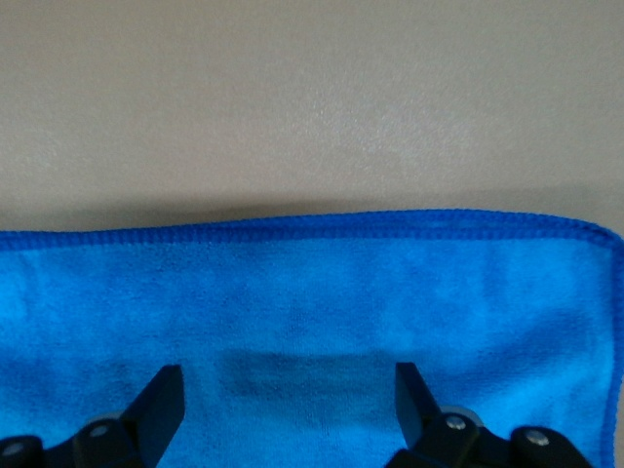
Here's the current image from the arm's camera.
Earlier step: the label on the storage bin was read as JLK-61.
Prompt: Depth of pixel 35,415 from the viewer (metres)? Tell me briefly.
Response: Maybe 0.160 meters.

Prompt: Say the depth of the towel at 312,323. Report lengths in metres. Tell me briefly.
Response: Estimated at 0.156 meters.

Prompt: Which one is closer up, pixel 475,453 or pixel 576,298? Tell me briefly.
Response: Going with pixel 475,453.

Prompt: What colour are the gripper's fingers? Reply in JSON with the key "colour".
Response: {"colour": "black"}

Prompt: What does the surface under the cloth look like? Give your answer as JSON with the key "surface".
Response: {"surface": "plain, smooth, beige-grey"}

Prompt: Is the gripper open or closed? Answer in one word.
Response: Open

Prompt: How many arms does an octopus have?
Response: An octopus has eight arms.

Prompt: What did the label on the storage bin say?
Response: The label on the storage bin said JLK-61.

